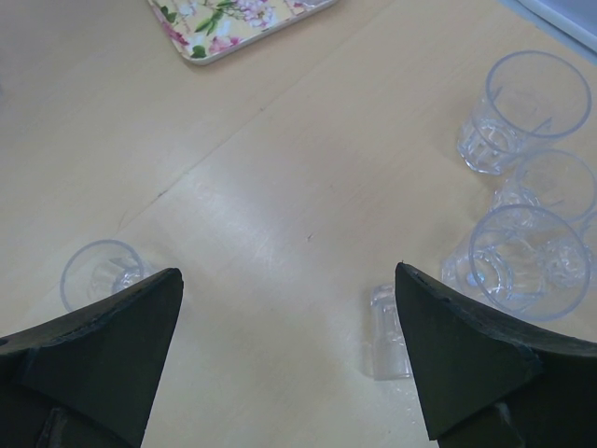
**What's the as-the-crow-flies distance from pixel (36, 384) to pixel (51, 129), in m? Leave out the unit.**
0.423

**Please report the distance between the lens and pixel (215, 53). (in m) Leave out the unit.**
0.414

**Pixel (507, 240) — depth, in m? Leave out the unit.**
0.349

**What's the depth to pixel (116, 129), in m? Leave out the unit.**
0.398

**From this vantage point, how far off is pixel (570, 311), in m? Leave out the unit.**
0.327

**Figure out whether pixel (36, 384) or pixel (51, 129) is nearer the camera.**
pixel (36, 384)

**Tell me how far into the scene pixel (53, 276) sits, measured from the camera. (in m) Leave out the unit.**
0.353

